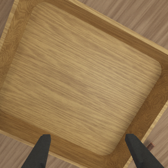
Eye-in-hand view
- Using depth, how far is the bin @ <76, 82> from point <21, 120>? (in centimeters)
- 14.2 centimeters
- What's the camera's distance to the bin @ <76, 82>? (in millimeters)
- 247 millimeters
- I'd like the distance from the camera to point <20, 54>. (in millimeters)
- 229 millimeters
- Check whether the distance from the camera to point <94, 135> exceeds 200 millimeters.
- yes
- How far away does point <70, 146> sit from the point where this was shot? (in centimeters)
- 25.6 centimeters
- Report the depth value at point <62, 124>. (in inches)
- 10.3 inches
